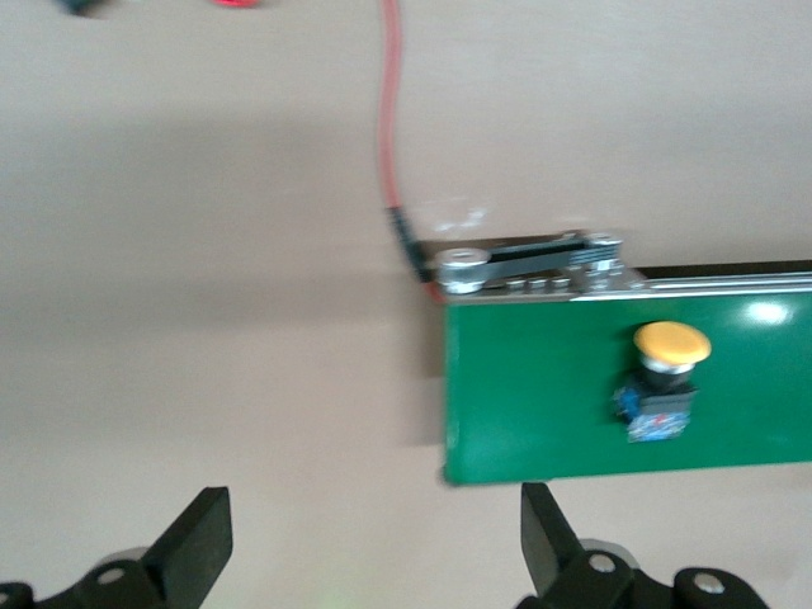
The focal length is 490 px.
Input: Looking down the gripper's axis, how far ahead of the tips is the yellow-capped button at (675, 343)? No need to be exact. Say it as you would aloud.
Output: fifteen centimetres
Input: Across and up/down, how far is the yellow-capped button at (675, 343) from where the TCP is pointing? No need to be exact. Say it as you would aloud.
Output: right by eighteen centimetres; up by three centimetres
